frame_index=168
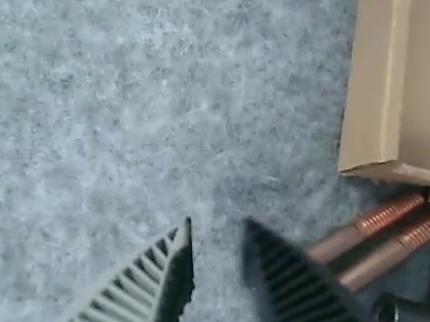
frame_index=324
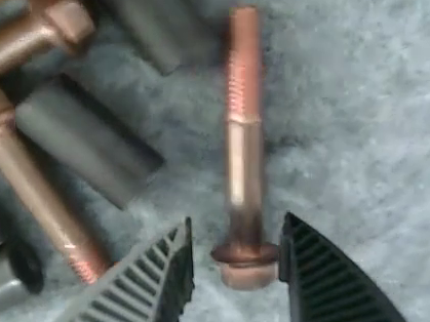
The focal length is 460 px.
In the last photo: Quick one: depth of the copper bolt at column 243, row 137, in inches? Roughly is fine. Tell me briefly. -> Its depth is about 5 inches.
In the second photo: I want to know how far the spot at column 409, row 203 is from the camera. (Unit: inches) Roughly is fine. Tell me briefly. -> Depth: 5 inches.
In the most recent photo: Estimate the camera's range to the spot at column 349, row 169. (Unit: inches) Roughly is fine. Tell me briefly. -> 5 inches, roughly.
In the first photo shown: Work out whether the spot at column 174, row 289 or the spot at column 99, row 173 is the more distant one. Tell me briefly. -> The spot at column 99, row 173 is more distant.
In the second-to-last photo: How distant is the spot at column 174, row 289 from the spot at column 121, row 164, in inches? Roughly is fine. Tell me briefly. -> It comes to 3 inches.
